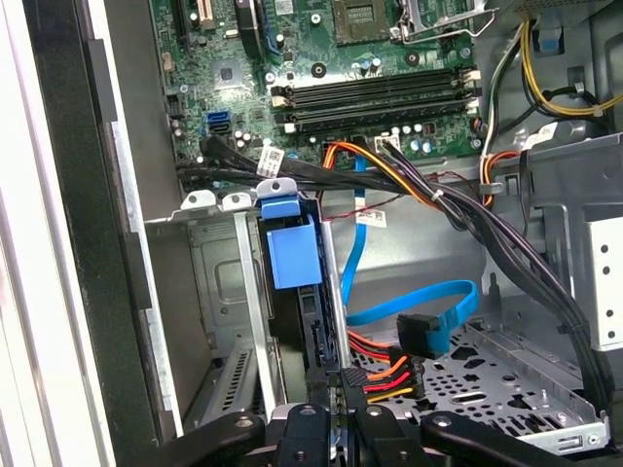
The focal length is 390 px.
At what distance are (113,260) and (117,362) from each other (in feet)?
0.13

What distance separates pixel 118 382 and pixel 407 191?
19.7 centimetres

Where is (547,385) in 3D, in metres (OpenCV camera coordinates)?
(0.137, 0.085, 0.220)

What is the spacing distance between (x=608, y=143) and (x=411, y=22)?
176 millimetres

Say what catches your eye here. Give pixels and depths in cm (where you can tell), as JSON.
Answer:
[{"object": "disk", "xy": [316, 326], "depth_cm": 17.8}, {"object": "green circuit board", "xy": [321, 58], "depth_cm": 30.1}, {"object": "metal cage", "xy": [222, 282], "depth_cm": 32.1}, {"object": "flat blue cable", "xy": [421, 296]}]

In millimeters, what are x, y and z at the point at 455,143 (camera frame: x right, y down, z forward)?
(118, -76, 311)

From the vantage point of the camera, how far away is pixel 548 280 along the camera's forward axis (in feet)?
0.71

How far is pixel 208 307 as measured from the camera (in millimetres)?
320

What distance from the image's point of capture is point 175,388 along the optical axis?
164 mm

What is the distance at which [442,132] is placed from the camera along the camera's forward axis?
1.014 ft

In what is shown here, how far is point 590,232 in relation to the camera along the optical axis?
0.17m

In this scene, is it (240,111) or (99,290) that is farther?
(240,111)

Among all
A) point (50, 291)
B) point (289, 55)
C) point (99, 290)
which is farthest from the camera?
point (50, 291)

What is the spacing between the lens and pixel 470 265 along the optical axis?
0.34 meters

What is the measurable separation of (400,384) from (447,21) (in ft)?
0.88

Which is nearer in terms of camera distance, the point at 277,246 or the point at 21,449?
the point at 277,246

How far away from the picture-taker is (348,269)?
26.3 centimetres

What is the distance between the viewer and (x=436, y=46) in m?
0.30
